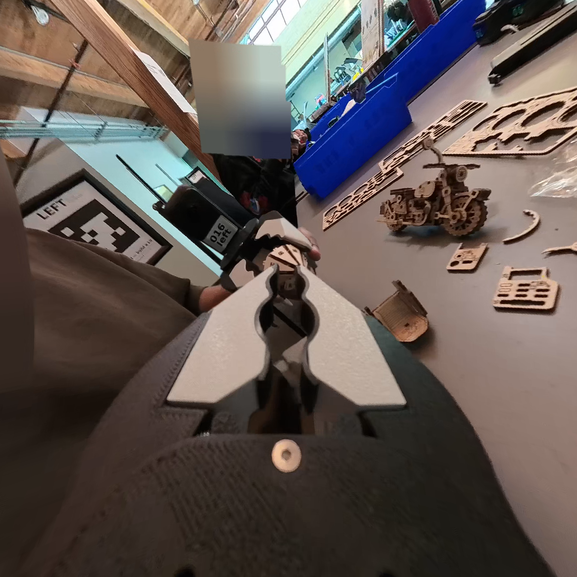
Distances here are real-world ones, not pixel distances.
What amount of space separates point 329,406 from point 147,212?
4589 mm

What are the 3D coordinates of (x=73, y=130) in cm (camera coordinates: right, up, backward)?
(-298.3, 218.4, -335.4)

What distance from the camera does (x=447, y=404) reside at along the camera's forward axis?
0.064 meters

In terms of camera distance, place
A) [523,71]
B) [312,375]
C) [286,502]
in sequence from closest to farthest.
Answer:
[286,502], [312,375], [523,71]

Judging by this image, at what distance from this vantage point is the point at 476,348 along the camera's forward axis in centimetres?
15.5

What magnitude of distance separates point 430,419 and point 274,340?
4.754 ft

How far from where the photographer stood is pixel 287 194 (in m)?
1.171

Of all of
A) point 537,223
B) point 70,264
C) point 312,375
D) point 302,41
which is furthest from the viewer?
point 302,41

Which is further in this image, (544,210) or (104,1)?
(104,1)

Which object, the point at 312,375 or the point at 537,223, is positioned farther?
the point at 537,223

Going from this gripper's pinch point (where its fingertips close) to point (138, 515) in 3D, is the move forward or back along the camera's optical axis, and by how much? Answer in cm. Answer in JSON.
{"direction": "back", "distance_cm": 11.1}

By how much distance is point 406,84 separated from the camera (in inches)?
28.20

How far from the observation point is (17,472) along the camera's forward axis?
6.18 inches

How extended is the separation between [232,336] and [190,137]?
208.3 cm

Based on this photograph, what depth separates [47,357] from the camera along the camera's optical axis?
0.672 ft

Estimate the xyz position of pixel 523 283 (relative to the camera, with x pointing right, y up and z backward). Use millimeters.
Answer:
(155, 3, -159)

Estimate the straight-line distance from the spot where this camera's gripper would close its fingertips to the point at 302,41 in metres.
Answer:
6.755

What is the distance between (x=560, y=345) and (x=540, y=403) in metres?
0.035

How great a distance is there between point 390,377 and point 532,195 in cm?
24.2

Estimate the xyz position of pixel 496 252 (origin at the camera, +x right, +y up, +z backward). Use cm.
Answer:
(16.4, 2.8, -19.1)

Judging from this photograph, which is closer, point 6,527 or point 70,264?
point 6,527

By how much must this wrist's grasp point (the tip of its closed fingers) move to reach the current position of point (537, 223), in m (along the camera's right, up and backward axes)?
(0.187, 0.034, -0.029)

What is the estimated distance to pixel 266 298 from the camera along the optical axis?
103 mm

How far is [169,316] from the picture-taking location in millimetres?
333

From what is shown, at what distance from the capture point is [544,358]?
0.130 metres

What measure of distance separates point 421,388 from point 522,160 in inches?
11.90

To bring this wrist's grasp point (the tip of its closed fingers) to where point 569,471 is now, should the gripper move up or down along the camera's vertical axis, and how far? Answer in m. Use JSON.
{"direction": "down", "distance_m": 0.090}
